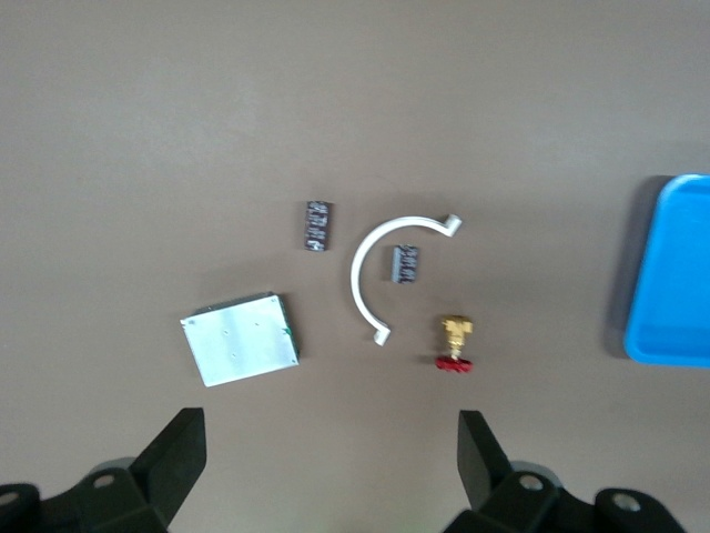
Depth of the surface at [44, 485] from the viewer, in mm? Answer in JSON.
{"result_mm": 637}
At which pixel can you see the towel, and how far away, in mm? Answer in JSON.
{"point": null, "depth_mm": null}
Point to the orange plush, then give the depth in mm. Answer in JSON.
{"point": null, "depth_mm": null}
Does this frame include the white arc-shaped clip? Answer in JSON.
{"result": true}
